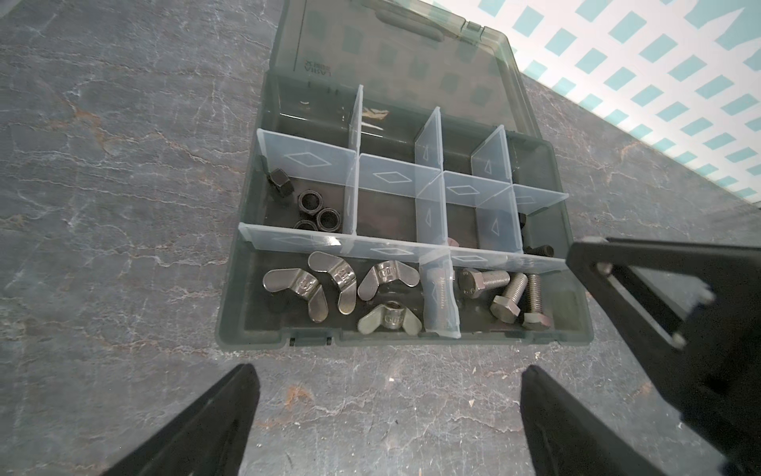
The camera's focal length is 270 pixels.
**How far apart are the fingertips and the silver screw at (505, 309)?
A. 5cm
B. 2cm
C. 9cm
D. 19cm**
D

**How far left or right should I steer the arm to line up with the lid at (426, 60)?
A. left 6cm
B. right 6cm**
B

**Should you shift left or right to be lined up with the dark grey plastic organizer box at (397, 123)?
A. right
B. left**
A

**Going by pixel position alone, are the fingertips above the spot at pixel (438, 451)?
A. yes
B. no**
A

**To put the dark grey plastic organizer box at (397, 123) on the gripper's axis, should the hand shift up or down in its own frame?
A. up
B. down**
A

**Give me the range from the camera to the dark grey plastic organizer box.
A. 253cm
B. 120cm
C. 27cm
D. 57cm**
C

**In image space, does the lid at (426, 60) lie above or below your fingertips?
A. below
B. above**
B

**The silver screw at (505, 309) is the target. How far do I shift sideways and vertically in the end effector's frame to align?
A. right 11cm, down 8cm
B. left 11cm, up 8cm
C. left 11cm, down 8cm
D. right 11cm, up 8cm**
A

